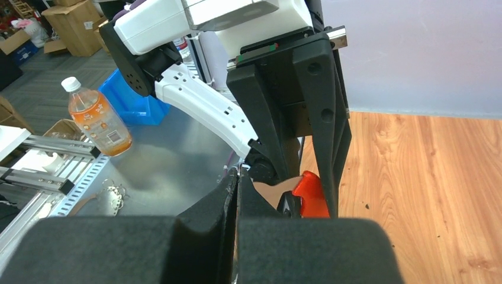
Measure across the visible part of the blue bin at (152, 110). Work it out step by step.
True size ≈ 18.0 cm
Opposite edges: (103, 83), (160, 122)
Size in pixels = √((160 - 103)² + (122 - 83)²) = 69 px
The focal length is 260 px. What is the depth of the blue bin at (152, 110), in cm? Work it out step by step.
Depth = focal length · true size / size in pixels = 260 · 18.0 / 69 = 67.8 cm
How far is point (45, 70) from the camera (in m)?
3.03
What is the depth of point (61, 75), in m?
2.85
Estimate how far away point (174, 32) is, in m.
0.30
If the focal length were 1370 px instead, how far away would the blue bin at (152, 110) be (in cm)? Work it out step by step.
Depth = focal length · true size / size in pixels = 1370 · 18.0 / 69 = 357.4 cm
